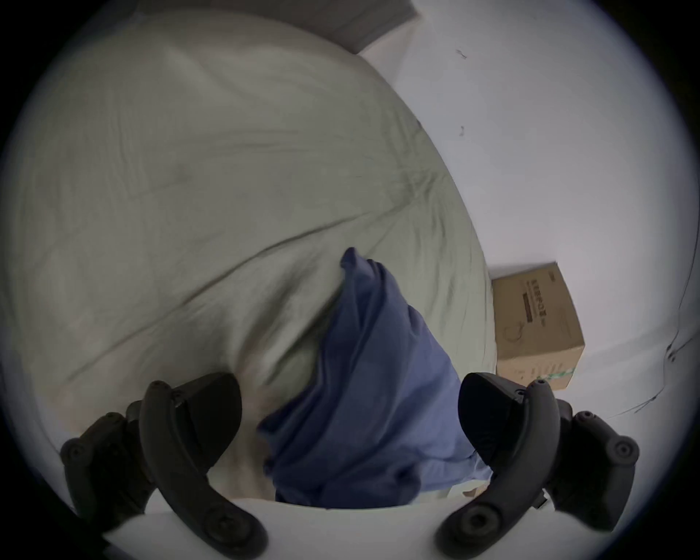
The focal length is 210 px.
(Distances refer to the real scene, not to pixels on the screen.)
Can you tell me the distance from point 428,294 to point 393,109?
0.459 metres

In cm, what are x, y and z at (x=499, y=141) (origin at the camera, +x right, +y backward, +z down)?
(70.6, -66.2, -66.1)

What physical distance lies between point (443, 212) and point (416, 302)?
0.984ft

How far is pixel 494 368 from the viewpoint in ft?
2.295

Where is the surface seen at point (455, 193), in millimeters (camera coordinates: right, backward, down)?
(418, -710, -350)

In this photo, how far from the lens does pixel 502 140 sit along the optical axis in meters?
0.652

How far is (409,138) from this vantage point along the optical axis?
0.386 metres

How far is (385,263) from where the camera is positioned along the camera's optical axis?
0.172 m

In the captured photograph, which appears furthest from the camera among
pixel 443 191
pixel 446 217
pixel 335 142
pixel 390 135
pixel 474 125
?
pixel 474 125

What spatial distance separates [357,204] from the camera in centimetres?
16.2

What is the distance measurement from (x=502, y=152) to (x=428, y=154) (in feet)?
1.958

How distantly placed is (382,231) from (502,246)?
1.236 metres

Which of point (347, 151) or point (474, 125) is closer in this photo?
point (347, 151)

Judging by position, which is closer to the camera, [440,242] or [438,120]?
[440,242]

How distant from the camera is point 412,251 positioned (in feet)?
0.725

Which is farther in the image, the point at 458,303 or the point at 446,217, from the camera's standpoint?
the point at 446,217

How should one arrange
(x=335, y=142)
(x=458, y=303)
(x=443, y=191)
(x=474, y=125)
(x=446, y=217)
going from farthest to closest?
(x=474, y=125) > (x=443, y=191) > (x=446, y=217) > (x=458, y=303) > (x=335, y=142)

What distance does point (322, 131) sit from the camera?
15.1 cm

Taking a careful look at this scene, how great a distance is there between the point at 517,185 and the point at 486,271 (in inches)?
19.88

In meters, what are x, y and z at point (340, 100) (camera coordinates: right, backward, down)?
(-0.012, -0.197, -0.229)

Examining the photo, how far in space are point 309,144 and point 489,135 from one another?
1.044m

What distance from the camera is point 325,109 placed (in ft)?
0.540

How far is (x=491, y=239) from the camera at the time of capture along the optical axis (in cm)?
103.0
